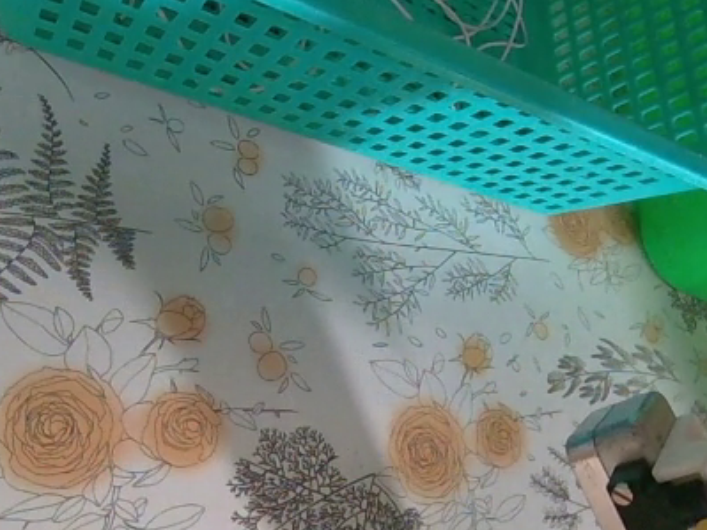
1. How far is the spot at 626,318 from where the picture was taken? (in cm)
about 38.8 cm
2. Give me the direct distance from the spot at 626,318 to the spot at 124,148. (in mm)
about 280 mm
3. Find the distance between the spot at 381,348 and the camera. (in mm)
about 292 mm
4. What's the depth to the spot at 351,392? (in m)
about 0.277 m
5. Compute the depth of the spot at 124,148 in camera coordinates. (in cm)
about 26.1 cm
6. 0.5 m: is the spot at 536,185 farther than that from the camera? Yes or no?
no
